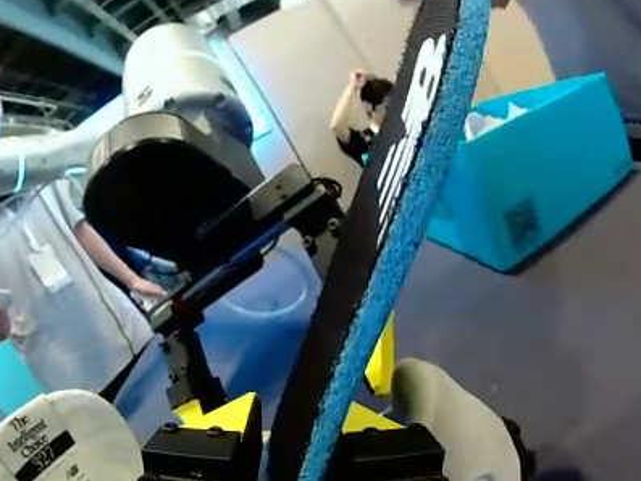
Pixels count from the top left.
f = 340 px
How far away from the viewer does the spot at (538, 144) sit? Roughly is fine.
Approximately 29 centimetres.

For this image, is the spot at (15, 273) less than 23 centimetres away from the camera?
No.

What's the depth of the spot at (565, 304) in this frame? Roughly is fine.
Maybe 23 centimetres.

Please tell me the depth of the spot at (511, 210) as seen from the camera. Roughly is fine.
I'd say 30 centimetres.

The spot at (133, 76) — depth? Roughly is fine.
Roughly 23 centimetres from the viewpoint.

Distance of the spot at (559, 425) from the lens? Roughly is fine.
Roughly 14 centimetres from the viewpoint.

how far away is the spot at (170, 331) from the camera in this shot
Roughly is fine.
The camera is 18 centimetres from the spot at (170, 331).

